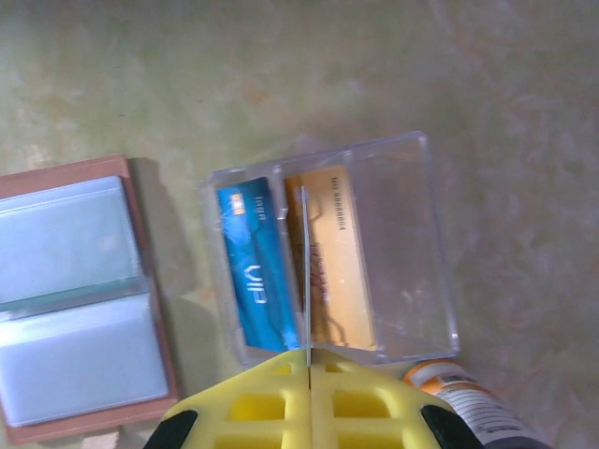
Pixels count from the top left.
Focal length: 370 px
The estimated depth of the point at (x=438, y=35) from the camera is 22.0 centimetres.
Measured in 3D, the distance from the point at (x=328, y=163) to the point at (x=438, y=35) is 12.3 centimetres.
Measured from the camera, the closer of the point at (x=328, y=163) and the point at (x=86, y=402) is the point at (x=328, y=163).
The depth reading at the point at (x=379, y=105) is 22.1 centimetres.
